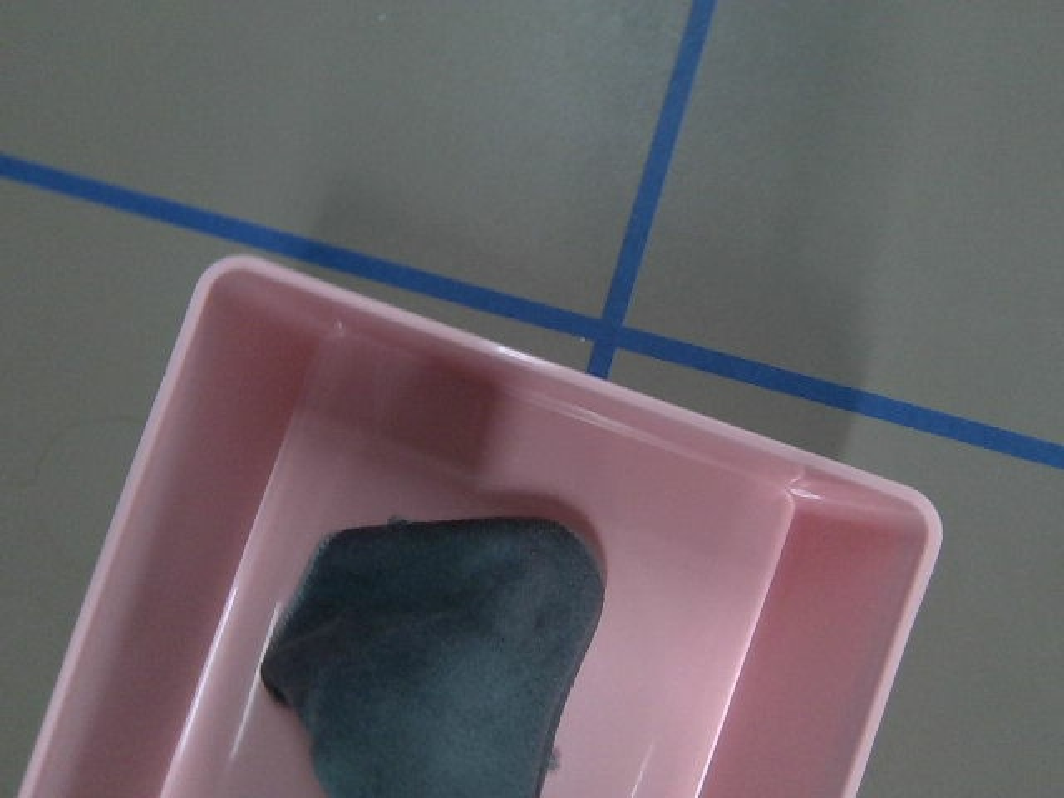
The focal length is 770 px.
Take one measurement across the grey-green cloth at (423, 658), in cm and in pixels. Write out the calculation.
Real size ~ 13.4 cm
Endpoints: (265, 658), (582, 658)
Apparent size = 582 - 265 = 317 px
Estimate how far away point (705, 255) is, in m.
0.344
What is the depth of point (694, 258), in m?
0.344
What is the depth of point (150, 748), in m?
0.316
